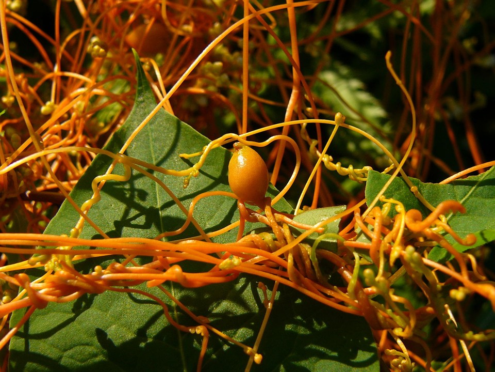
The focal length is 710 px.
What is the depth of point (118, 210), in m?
0.120
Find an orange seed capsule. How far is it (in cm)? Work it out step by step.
Location: (248, 175)
Edge pixels: (239, 142), (256, 204)
Size in pixels = sqrt((256 - 239)**2 + (204 - 142)**2) = 64 px
Real size ~ 1.0 cm
Distance = focal length * real size / size in pixels = 710 * 1.0 / 64 = 11.1 cm
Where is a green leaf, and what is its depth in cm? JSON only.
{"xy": [317, 219], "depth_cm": 11.4}
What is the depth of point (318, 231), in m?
0.111
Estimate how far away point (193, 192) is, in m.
0.122
